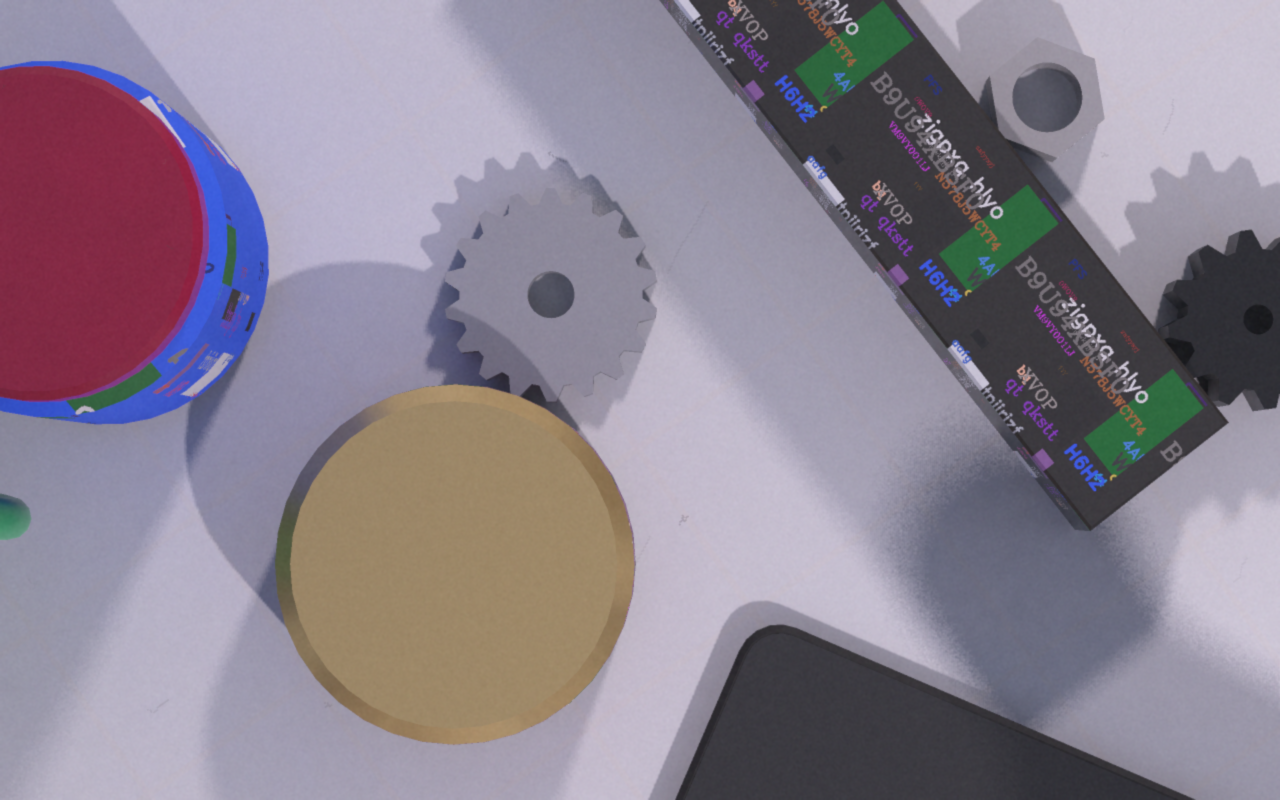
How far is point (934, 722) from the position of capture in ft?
3.117

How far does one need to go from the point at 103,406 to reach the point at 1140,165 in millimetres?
265

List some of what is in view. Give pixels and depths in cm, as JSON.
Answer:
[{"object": "nut", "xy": [1058, 62], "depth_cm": 94.8}]

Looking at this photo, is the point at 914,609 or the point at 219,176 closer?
the point at 219,176

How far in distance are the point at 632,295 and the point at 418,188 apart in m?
0.060

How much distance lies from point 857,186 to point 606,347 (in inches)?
2.97

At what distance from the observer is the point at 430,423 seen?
0.926 metres

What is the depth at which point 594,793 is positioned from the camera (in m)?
0.959

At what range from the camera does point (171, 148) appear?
0.847m

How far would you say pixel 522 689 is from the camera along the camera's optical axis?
0.924 m

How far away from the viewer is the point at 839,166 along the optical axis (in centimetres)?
92.5

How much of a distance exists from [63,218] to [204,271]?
0.033m

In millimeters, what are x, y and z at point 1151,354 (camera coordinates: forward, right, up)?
(923, 120, 11)

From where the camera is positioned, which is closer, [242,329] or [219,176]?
[219,176]

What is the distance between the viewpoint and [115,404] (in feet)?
2.847

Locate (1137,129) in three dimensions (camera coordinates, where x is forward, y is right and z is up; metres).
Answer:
(0.962, 0.122, 0.066)

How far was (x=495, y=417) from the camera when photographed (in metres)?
0.926
